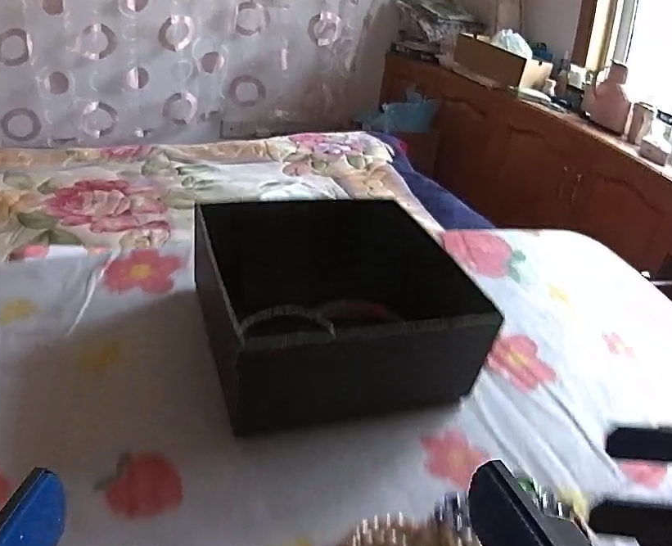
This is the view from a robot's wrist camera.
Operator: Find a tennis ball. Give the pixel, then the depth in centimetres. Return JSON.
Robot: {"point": null, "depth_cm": null}
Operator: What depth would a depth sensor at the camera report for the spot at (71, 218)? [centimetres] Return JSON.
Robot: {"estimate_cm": 87.6}
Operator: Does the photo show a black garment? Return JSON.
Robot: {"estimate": false}
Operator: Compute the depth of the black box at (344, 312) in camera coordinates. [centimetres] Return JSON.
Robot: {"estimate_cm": 29.5}
